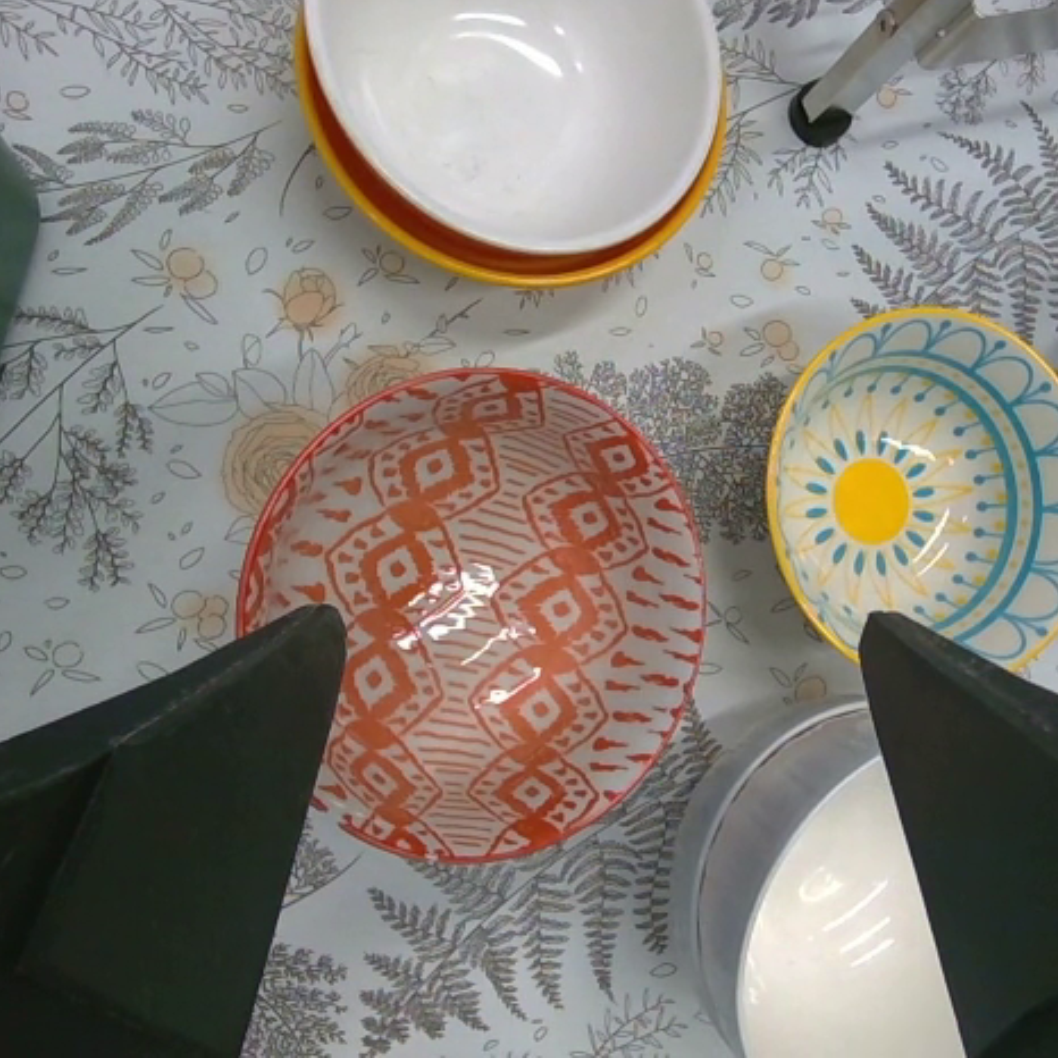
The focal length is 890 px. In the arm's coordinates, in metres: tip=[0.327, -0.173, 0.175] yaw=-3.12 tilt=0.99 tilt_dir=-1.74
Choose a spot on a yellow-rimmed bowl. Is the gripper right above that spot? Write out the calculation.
Yellow-rimmed bowl: at (391, 212)
Going straight down, the gripper lands at: (497, 617)
Offset right in the image ≈ -0.033 m
Offset up in the image ≈ 0.111 m
Image right, in the arm's axes = (cos(yaw), sin(yaw)) = (cos(-3.12), sin(-3.12)) = (-1.000, -0.022)
Image up, in the arm's axes = (-sin(yaw), cos(yaw)) = (0.022, -1.000)
Move = offset right × image right + offset up × image up = -0.033 × (-1.000, -0.022) + 0.111 × (0.022, -1.000) = (0.035, -0.110) m
Goal = tip + move = (0.327, -0.173) + (0.035, -0.110) = (0.362, -0.283) m
Length of the move = √(0.035² + (-0.110)²) = 0.115 m
Lined up (within 0.02 m)? 0.115 ≥ 0.02, so no
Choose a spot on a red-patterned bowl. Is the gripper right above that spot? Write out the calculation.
Red-patterned bowl: at (498, 534)
Going straight down, the gripper lands at: (497, 617)
Offset right in the image ≈ 0.000 m
Offset up in the image ≈ 0.024 m
Image right, in the arm's axes = (cos(yaw), sin(yaw)) = (cos(-3.12), sin(-3.12)) = (-1.000, -0.022)
Image up, in the arm's axes = (-sin(yaw), cos(yaw)) = (0.022, -1.000)
Move = offset right × image right + offset up × image up = 0.000 × (-1.000, -0.022) + 0.024 × (0.022, -1.000) = (0.001, -0.024) m
Goal = tip + move = (0.327, -0.173) + (0.001, -0.024) = (0.328, -0.197) m
Length of the move = √(0.001² + (-0.024)²) = 0.024 m
Lined up (within 0.02 m)? 0.024 ≥ 0.02, so no
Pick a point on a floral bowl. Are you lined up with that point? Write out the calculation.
Floral bowl: at (931, 462)
Going straight down, the gripper lands at: (497, 617)
Offset right in the image ≈ 0.163 m
Offset up in the image ≈ 0.056 m
Image right, in the arm's axes = (cos(yaw), sin(yaw)) = (cos(-3.12), sin(-3.12)) = (-1.000, -0.022)
Image up, in the arm's axes = (-sin(yaw), cos(yaw)) = (0.022, -1.000)
Move = offset right × image right + offset up × image up = 0.163 × (-1.000, -0.022) + 0.056 × (0.022, -1.000) = (-0.162, -0.060) m
Goal = tip + move = (0.327, -0.173) + (-0.162, -0.060) = (0.165, -0.233) m
Length of the move = √((-0.162)² + (-0.060)²) = 0.173 m
Lined up (within 0.02 m)? 0.173 ≥ 0.02, so no
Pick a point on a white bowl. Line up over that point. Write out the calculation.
White bowl: at (532, 103)
Going straight down, the gripper lands at: (497, 617)
Offset right in the image ≈ 0.011 m
Offset up in the image ≈ 0.164 m
Image right, in the arm's axes = (cos(yaw), sin(yaw)) = (cos(-3.12), sin(-3.12)) = (-1.000, -0.022)
Image up, in the arm's axes = (-sin(yaw), cos(yaw)) = (0.022, -1.000)
Move = offset right × image right + offset up × image up = 0.011 × (-1.000, -0.022) + 0.164 × (0.022, -1.000) = (-0.007, -0.164) m
Goal = tip + move = (0.327, -0.173) + (-0.007, -0.164) = (0.320, -0.337) m
Length of the move = √((-0.007)² + (-0.164)²) = 0.164 m
Lined up already (within 0.02 m)? 0.164 ≥ 0.02, so no
